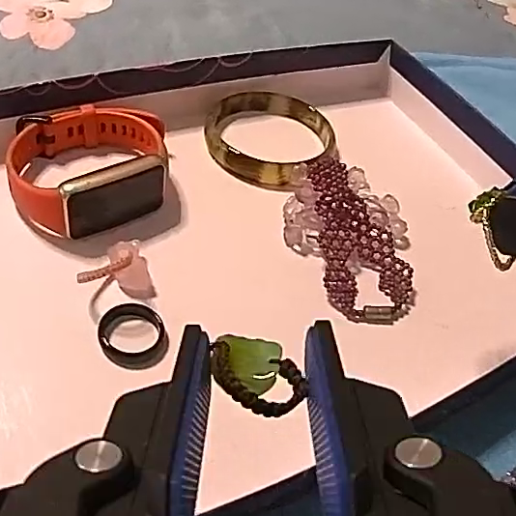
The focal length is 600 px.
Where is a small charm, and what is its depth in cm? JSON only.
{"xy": [127, 267], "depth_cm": 21.0}
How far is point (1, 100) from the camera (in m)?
0.235
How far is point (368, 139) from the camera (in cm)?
30.0
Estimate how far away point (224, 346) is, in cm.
12.4
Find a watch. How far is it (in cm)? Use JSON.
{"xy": [94, 201], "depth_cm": 21.0}
